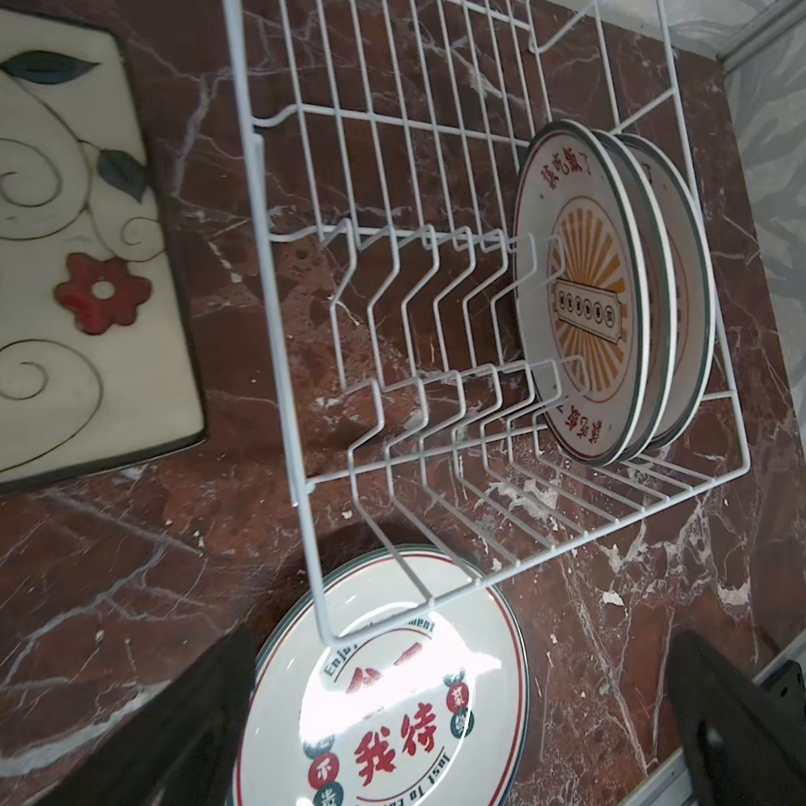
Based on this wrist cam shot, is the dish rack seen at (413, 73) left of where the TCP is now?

yes

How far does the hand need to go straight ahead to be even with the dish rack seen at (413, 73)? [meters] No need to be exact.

~0.39m

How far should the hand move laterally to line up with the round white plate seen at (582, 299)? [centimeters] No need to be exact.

right: 9cm

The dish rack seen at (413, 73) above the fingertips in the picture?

yes

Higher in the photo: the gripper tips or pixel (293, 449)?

pixel (293, 449)

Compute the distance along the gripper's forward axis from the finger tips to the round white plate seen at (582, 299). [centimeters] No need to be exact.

~24cm

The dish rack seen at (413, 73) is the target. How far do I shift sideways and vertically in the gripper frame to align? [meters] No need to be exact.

left: 0.03m, then up: 0.14m

